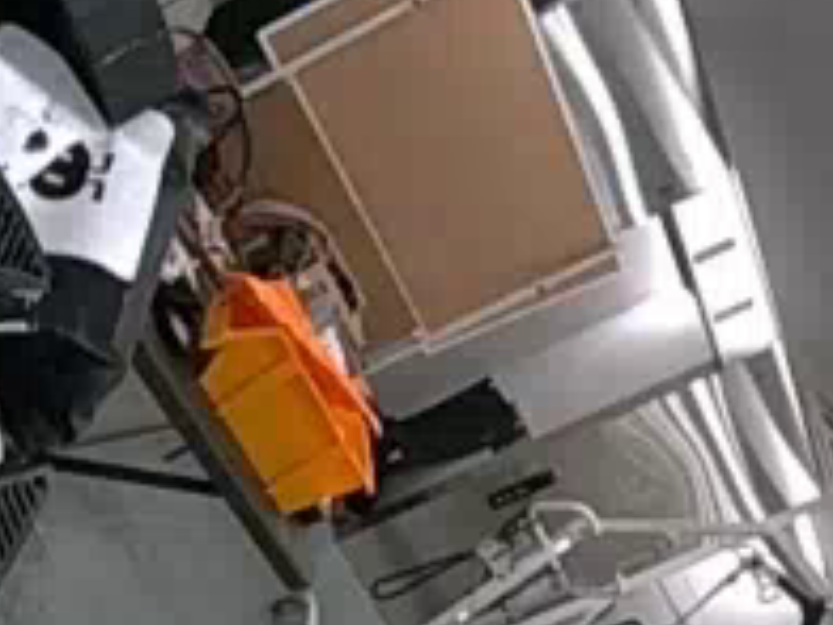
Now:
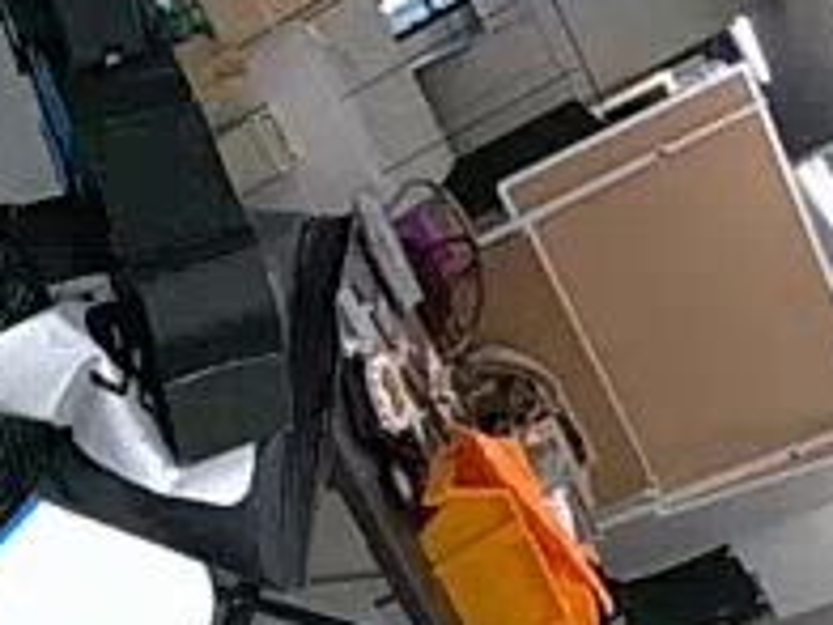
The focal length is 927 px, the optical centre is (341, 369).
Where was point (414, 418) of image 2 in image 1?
[186, 267]
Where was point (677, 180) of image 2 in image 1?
[431, 29]
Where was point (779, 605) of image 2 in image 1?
[533, 427]
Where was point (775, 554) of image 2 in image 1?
[530, 383]
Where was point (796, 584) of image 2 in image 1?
[548, 407]
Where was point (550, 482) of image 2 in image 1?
[321, 321]
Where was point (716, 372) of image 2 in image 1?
[472, 215]
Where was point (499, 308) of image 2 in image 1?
[266, 159]
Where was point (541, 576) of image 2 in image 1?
[317, 406]
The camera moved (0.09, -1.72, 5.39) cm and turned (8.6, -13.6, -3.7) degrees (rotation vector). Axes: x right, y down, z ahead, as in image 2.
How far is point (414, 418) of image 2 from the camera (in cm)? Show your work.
Same point in image 1: (186, 267)
Lens distortion: small
With the camera's turn undone = (186, 267) rotated by (-8.6, 13.6, 3.7) degrees = (410, 405)
Parallax in y = 405 − 418 = -13 px
Pixels from centre = 405 − 369 = 36 px
Depth = (focal length × move down − pixels from centre × move ahead) / parallax = (927 × (-1.72) − 36 × 5.39) / (-13) = (-1594.44 − 194.04) / (-13) = -1788.48 / (-13) = 137.6 cm
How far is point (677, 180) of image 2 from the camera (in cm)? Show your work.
Same point in image 1: (431, 29)
Lens distortion: small
With the camera's turn undone = (431, 29) rotated by (-8.6, 13.6, 3.7) degrees = (672, 180)
Parallax in x = 672 − 677 = -5 px, too small to triangulate
Estimated depth ≈ 317.3 cm
